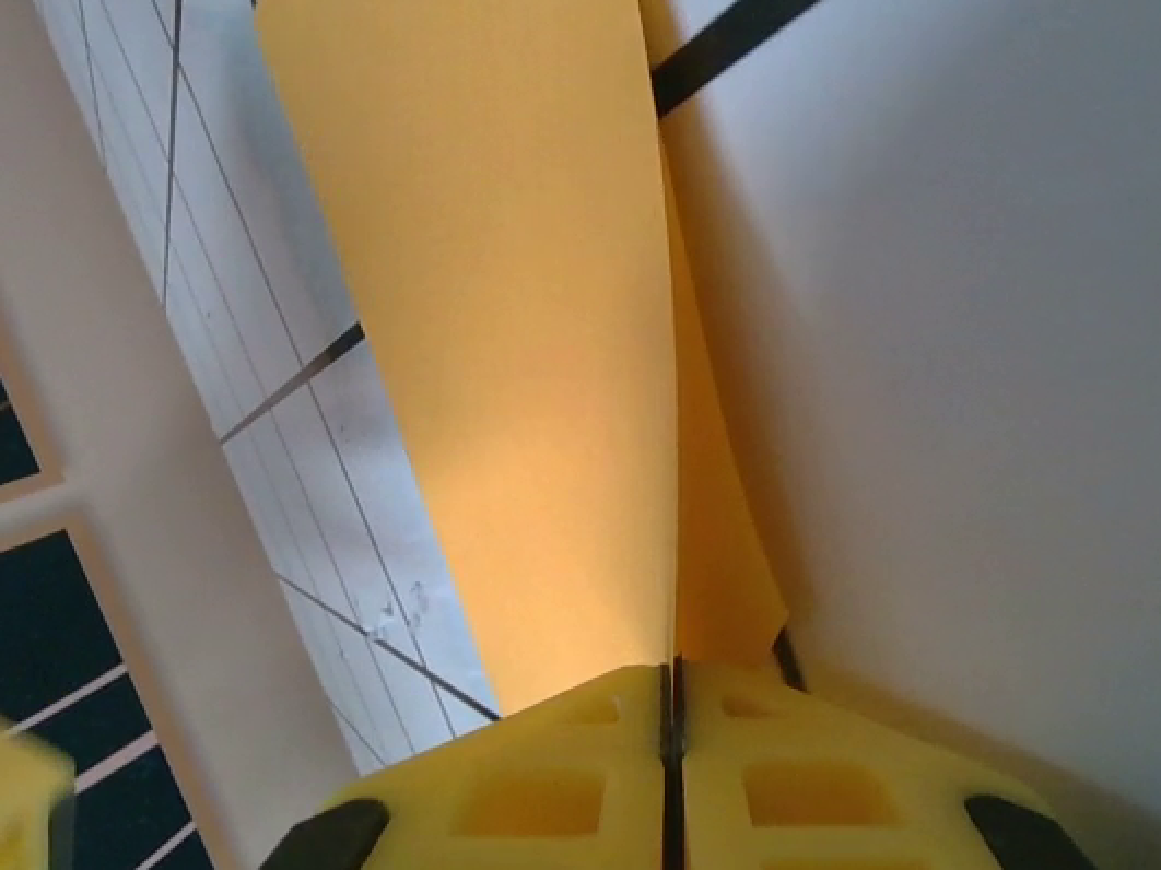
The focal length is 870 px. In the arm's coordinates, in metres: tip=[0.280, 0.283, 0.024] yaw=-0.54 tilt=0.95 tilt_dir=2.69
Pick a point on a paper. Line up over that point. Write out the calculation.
Paper: at (506, 272)
Spot straight below the gripper: (762, 654)
Gap right in the image ≈ -0.045 m
Gap up in the image ≈ 0.035 m
Image right, in the arm's axes = (cos(yaw), sin(yaw)) = (cos(-0.54), sin(-0.54)) = (0.858, -0.514)
Image up, in the arm's axes = (-sin(yaw), cos(yaw)) = (0.514, 0.858)
Move = gap right · image right + gap up · image up = -0.045 · (0.858, -0.514) + 0.035 · (0.514, 0.858) = (-0.021, 0.053) m
New position = tip + move = (0.280, 0.283) + (-0.021, 0.053) = (0.259, 0.336) m
Length of the move = √((-0.021)² + 0.053²) = 0.057 m
Lined up already (within 0.02 m)? 0.057 ≥ 0.02, so no
